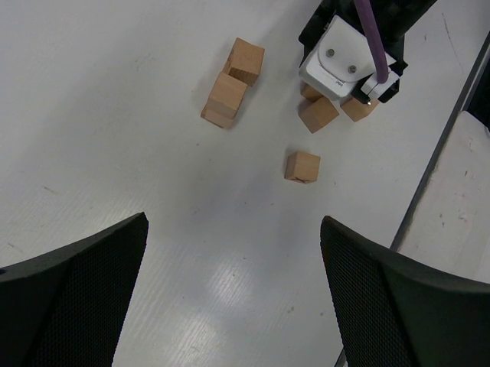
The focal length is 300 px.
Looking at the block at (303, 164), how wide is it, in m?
Around 0.038 metres, I'd say.
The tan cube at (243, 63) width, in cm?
Somewhere near 3.4 centimetres.
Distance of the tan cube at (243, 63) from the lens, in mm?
It's 293 millimetres away.
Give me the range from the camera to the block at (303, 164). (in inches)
Around 13.5 inches.
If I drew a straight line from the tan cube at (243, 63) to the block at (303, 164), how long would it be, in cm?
approx 12.9 centimetres
